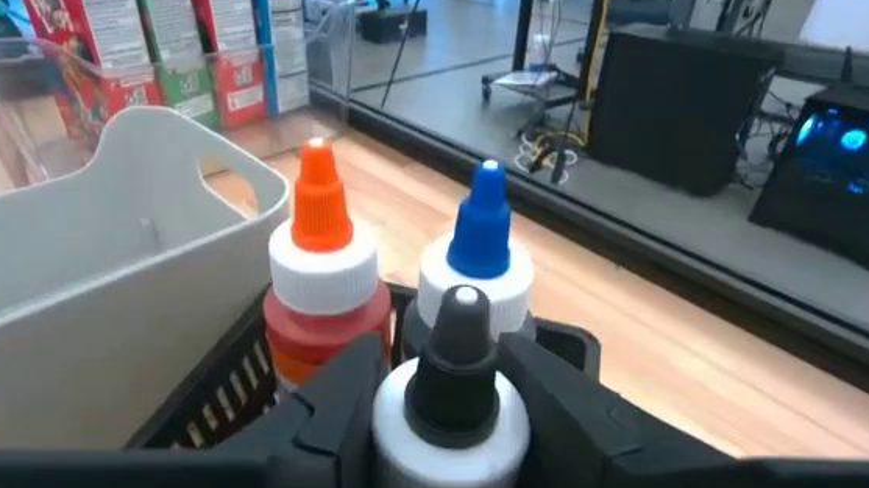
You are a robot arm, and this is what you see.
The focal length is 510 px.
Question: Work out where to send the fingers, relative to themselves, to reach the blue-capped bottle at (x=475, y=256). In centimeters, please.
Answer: 0.6 cm to the right, 1.8 cm up and 1.0 cm forward.

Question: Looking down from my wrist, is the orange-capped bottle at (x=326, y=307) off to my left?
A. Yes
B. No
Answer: A

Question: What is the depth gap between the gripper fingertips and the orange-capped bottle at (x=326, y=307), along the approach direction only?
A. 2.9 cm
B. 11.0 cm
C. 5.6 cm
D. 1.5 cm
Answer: D

